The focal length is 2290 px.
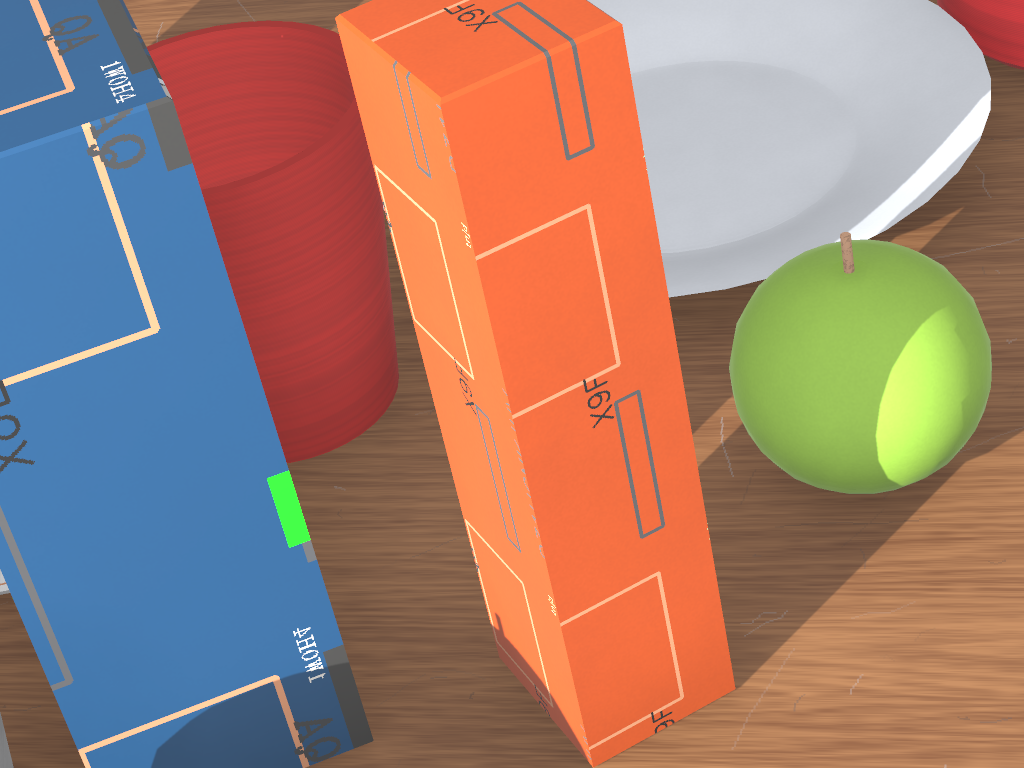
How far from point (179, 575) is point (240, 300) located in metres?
0.108

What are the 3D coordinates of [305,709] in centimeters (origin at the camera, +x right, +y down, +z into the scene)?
(-4.6, 7.2, 51.0)

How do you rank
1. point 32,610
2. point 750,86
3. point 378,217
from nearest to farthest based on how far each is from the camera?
point 32,610 → point 378,217 → point 750,86

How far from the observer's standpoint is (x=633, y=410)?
1.503 feet

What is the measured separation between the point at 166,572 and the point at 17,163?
102 mm

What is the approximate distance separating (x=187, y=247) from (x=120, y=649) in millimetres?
97

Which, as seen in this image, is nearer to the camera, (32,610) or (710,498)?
(32,610)

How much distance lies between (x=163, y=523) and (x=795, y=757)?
146 millimetres

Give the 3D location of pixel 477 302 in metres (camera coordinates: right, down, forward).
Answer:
(-0.006, -0.015, 0.431)

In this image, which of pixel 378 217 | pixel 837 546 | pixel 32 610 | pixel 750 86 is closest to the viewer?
pixel 32 610

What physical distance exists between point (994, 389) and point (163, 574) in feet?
0.737

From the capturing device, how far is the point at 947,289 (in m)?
0.535

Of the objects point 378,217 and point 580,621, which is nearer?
point 580,621

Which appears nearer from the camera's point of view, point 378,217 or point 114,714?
point 114,714

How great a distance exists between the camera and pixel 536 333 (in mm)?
436

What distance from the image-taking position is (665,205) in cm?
66.6

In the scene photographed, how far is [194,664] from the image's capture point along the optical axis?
0.492 metres

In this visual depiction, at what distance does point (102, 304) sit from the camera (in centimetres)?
43.7

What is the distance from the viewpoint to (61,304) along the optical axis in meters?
0.434

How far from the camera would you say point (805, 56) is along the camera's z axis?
71.3 centimetres

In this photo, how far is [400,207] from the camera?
1.472 feet

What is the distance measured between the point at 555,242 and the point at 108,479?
0.105 m

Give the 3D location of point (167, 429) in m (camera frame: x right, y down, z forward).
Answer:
(-0.069, 0.009, 0.457)
